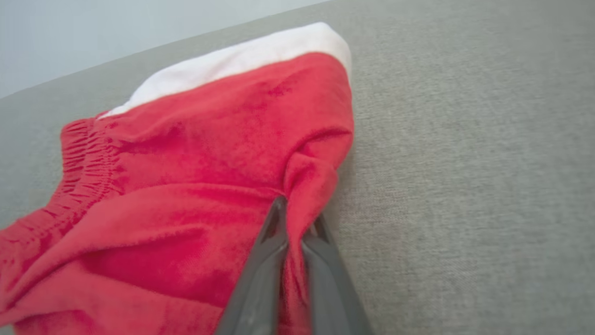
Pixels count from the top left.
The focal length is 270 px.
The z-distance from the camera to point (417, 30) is 0.213 meters.
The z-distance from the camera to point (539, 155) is 0.119 meters.
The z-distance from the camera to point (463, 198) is 0.114 meters.
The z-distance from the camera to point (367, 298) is 0.098 meters.
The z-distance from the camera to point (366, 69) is 0.191 meters.
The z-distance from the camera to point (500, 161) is 0.121 meters.
